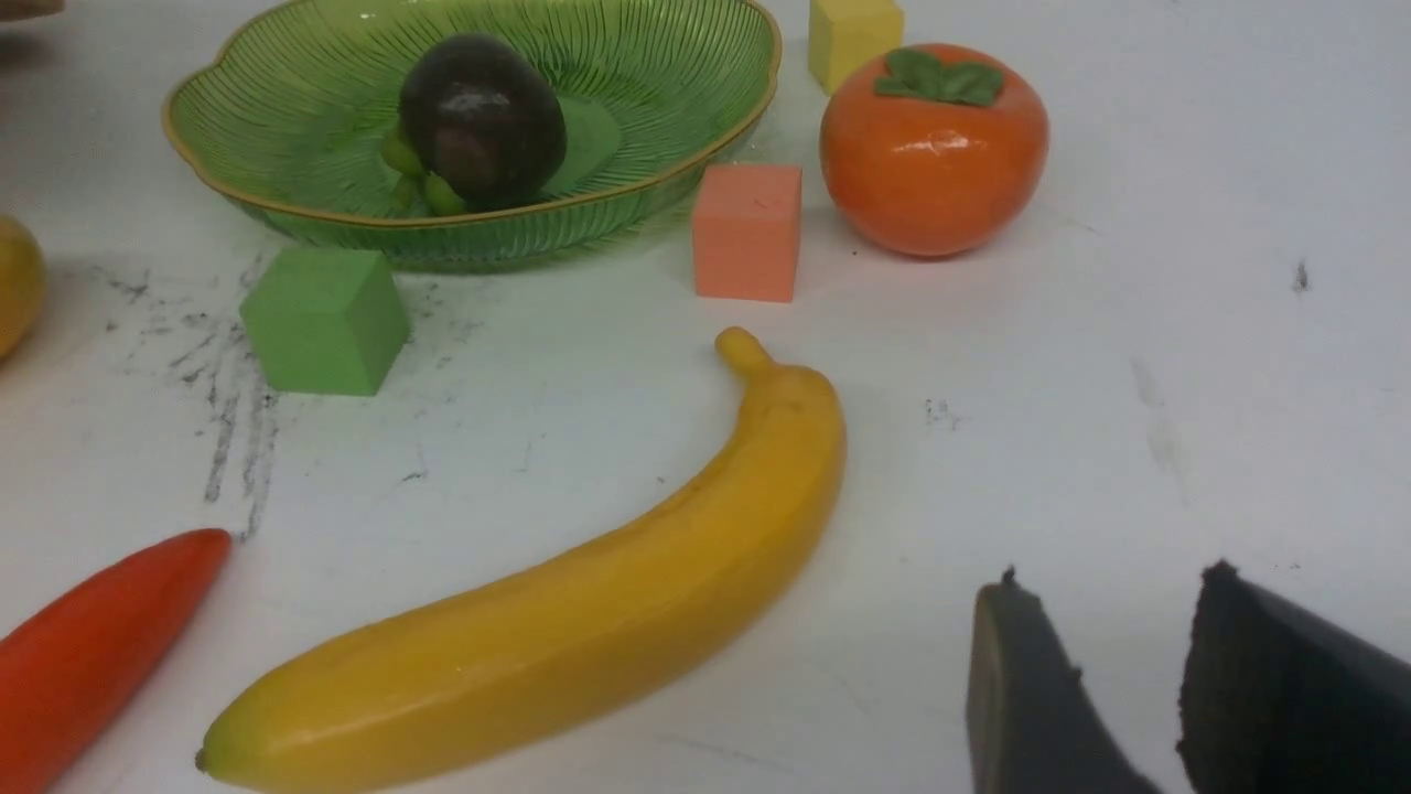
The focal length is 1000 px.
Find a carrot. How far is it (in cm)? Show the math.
Location: (81, 654)
Endpoints: (50, 603), (139, 687)
Span in pixels = √((139 − 50)² + (687 − 603)²) = 122 px
Physical span ≈ 3.0 cm
Distance = focal length × physical span ÷ span in pixels = 1000 × 3.0 ÷ 122 = 24.6 cm
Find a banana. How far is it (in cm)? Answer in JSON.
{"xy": [477, 674], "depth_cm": 21.5}
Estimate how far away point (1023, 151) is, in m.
0.33
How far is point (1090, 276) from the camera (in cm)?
35.7
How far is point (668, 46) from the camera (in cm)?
46.7
